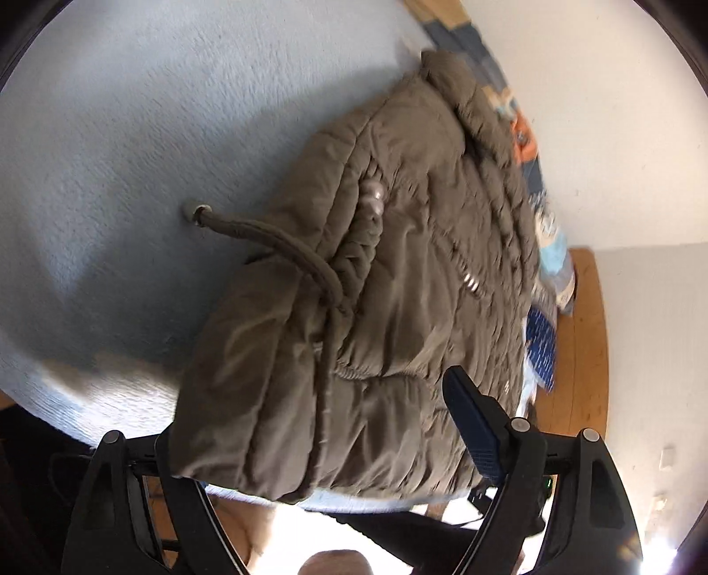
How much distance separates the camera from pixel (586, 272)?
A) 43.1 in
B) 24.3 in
A
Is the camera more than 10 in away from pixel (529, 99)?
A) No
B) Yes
B
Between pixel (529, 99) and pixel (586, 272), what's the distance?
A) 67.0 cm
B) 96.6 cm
B
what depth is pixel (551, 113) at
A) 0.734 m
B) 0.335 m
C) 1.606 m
A
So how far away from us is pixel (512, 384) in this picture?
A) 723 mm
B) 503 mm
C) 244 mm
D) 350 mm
D
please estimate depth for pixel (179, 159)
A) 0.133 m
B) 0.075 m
B
